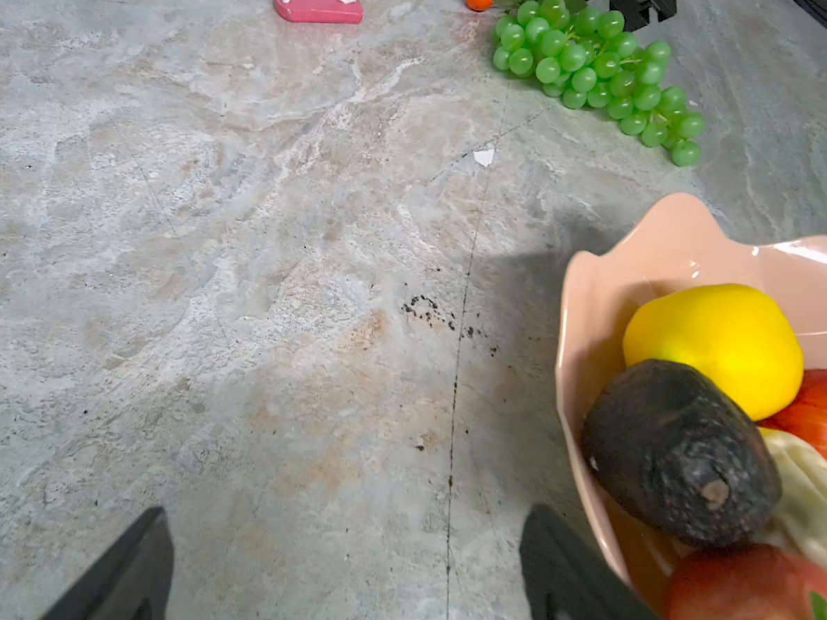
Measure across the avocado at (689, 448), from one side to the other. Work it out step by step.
True size ≈ 5.0 cm
Opposite edges: (630, 513), (733, 402)
Size in the image = sqrt((733 - 630)^2 + (513 - 402)^2) = 151 px
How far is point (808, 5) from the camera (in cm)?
66.5
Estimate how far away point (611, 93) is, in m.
0.375
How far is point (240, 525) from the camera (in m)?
0.197
